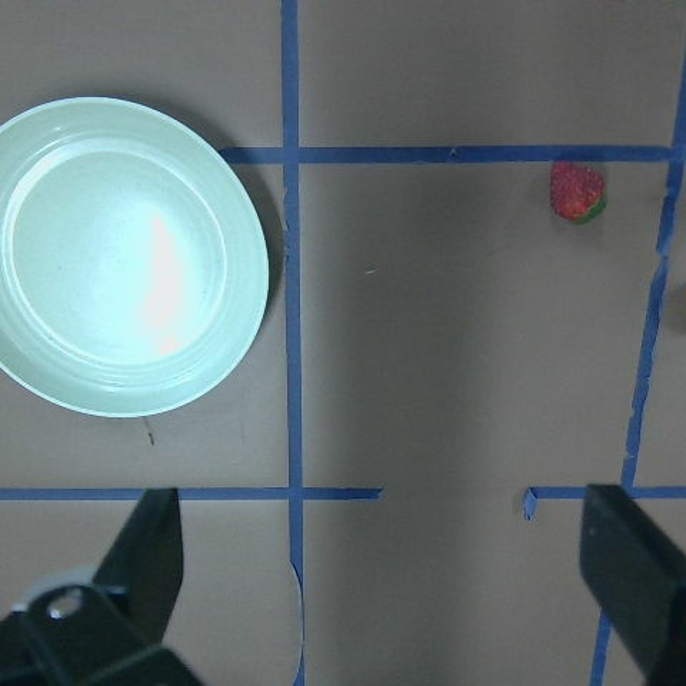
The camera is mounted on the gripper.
**Question:** gap between jaw tips and the mint-green plate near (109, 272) in centimetres? Return JSON.
**Answer:** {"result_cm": 32.1}

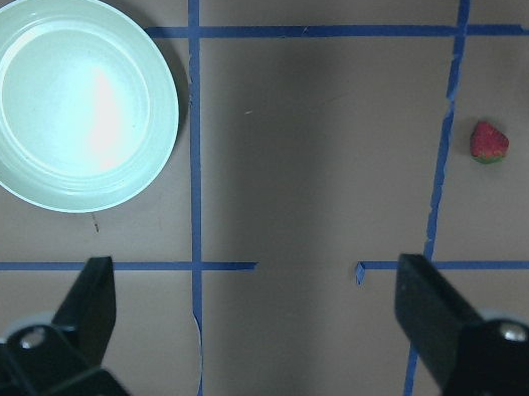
**Question:** gap between jaw tips and the mint-green plate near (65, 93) in centimetres? Return JSON.
**Answer:** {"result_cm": 32.7}

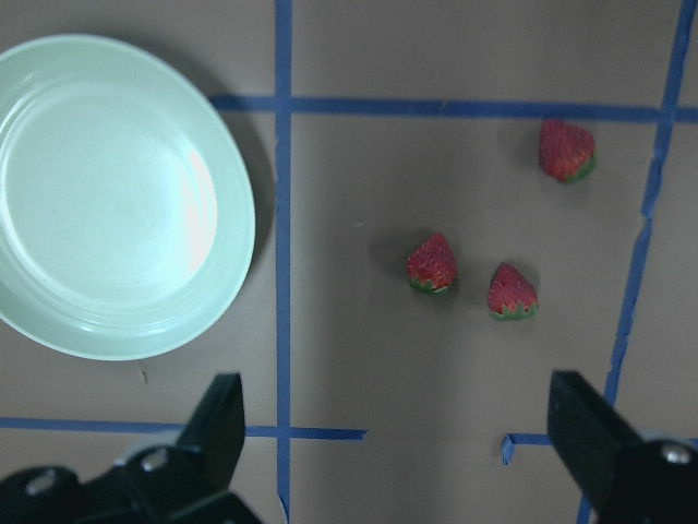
**Question:** gap between jaw tips and the mint-green plate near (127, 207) in centimetres? Return JSON.
**Answer:** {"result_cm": 24.5}

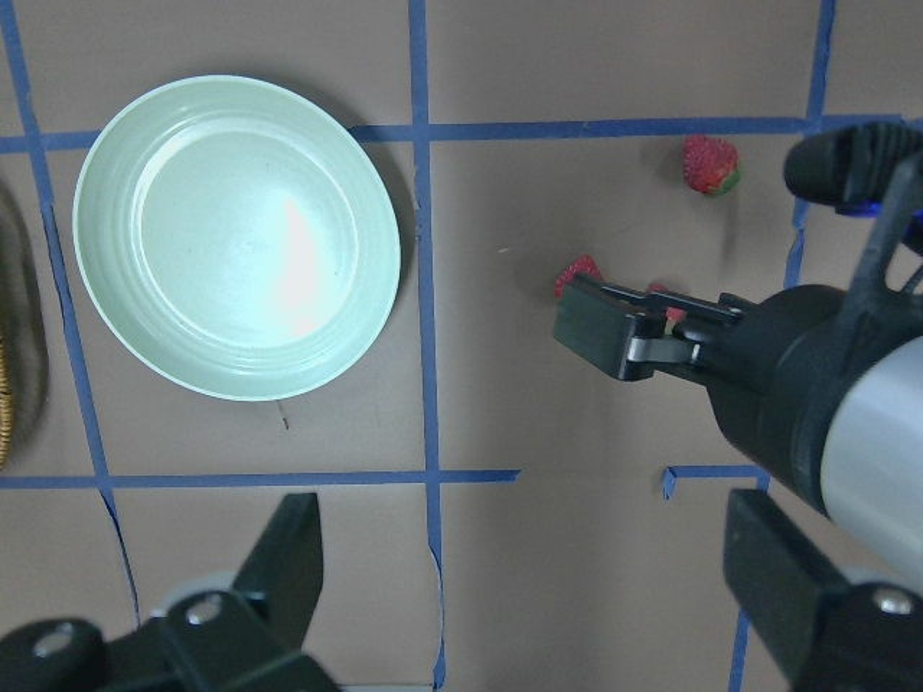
**Question:** gap between jaw tips and the mint-green plate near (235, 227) in centimetres? Return JSON.
**Answer:** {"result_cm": 32.8}

